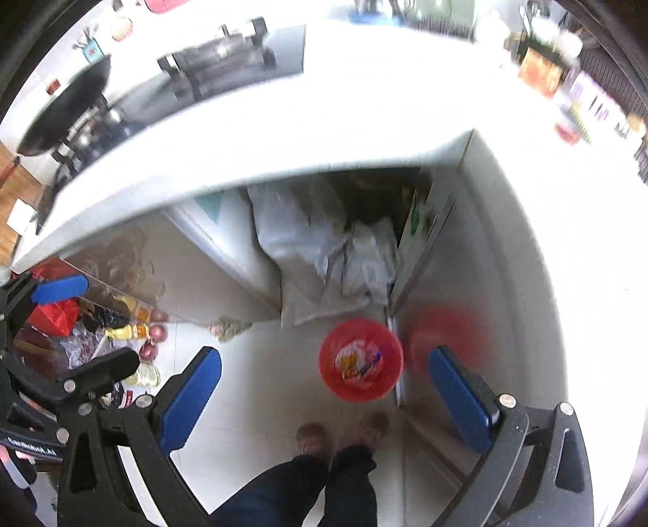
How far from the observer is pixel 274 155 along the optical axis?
0.179 m

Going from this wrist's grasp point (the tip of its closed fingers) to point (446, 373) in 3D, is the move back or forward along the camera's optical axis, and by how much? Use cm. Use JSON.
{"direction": "back", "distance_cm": 4.6}

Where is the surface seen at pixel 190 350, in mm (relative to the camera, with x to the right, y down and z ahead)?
(-576, 316, 905)

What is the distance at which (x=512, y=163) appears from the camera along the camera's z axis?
12.0cm

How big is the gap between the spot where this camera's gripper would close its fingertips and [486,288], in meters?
0.149

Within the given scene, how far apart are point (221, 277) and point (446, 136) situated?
1.509ft

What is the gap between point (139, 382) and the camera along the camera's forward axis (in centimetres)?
79.2

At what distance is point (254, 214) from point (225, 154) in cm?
36.2

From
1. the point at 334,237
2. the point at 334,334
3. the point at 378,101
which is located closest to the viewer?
the point at 378,101

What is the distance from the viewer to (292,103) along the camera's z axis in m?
0.166

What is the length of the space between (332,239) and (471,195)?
0.380 m

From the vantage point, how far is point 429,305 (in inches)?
15.34

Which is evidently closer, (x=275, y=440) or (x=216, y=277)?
(x=216, y=277)

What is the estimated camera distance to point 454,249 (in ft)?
0.827

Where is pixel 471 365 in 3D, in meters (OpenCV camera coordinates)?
(0.160, 0.098, 0.226)

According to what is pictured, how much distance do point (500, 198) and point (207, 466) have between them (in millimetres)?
1195

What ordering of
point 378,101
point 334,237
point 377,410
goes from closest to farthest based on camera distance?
point 378,101 < point 334,237 < point 377,410

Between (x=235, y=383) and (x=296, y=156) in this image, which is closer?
(x=296, y=156)

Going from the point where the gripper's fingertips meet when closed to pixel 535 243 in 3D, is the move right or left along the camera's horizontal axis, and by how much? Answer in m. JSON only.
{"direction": "right", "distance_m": 0.122}

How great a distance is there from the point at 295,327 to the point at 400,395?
446mm

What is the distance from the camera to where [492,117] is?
0.141 meters

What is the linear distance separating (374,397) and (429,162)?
55.9 centimetres

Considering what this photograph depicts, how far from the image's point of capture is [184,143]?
0.553 ft

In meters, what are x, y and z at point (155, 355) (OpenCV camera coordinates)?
(-0.785, 0.363, 0.899)

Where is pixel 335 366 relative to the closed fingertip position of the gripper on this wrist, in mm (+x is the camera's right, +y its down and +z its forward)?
(29, 263, 658)

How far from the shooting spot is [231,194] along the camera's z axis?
0.451 meters

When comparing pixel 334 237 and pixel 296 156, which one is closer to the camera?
pixel 296 156
